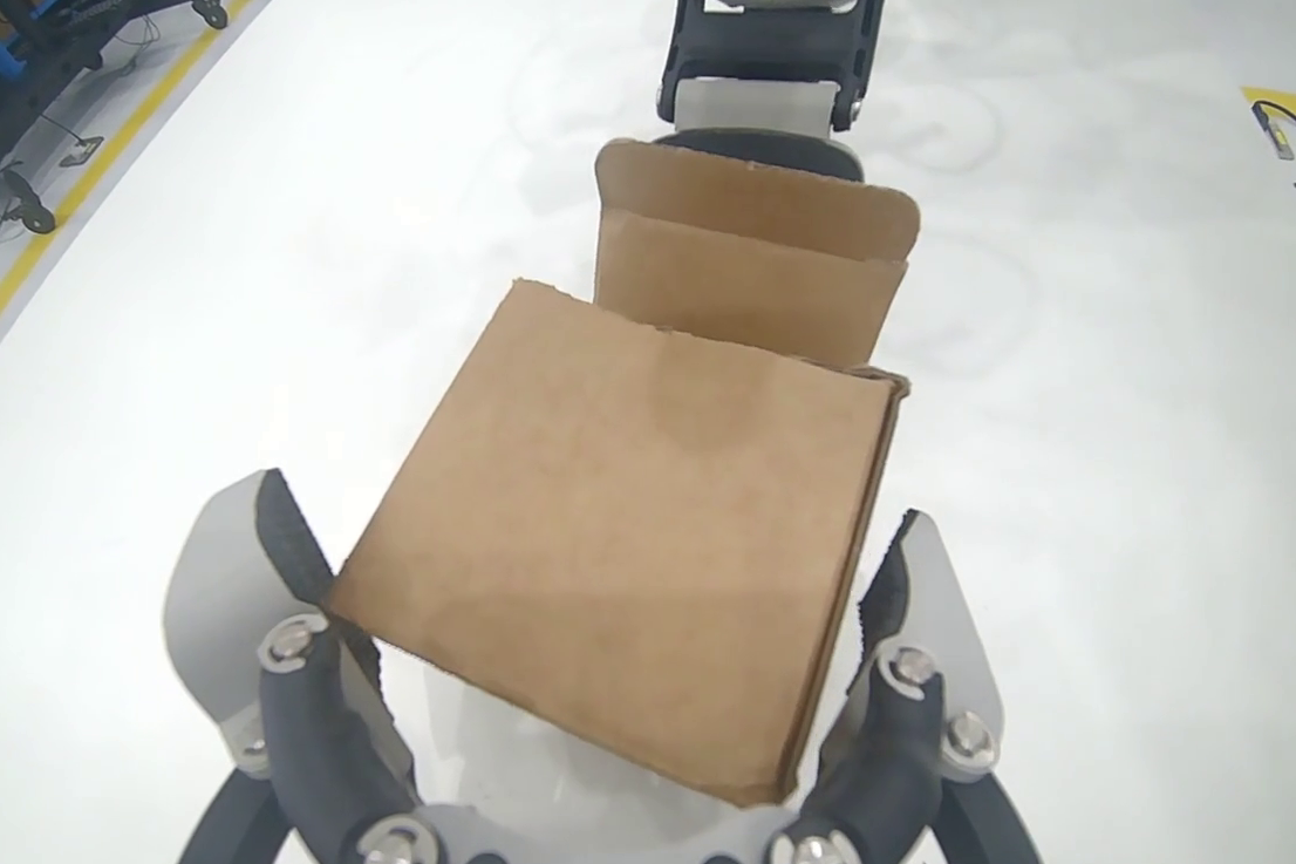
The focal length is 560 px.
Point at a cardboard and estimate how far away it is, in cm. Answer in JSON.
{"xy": [621, 528], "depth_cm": 9.9}
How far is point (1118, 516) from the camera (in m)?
0.165
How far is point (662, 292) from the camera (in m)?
0.123
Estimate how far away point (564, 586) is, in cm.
9.7
